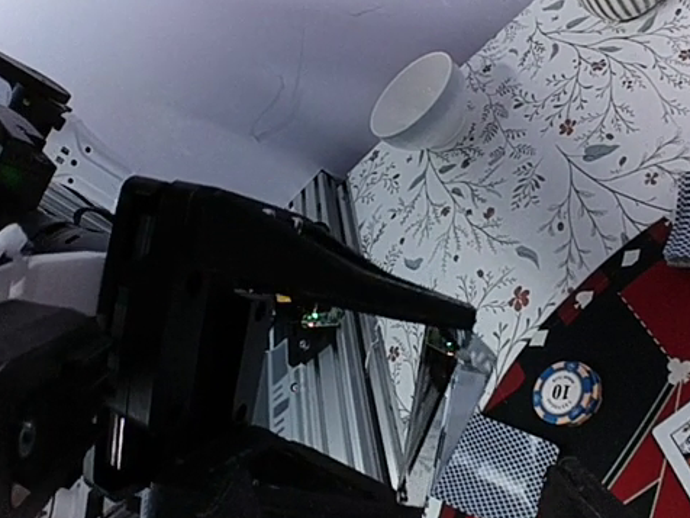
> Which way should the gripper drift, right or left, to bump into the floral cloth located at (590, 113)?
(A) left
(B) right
B
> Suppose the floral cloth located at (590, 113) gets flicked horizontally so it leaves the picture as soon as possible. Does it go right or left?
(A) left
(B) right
B
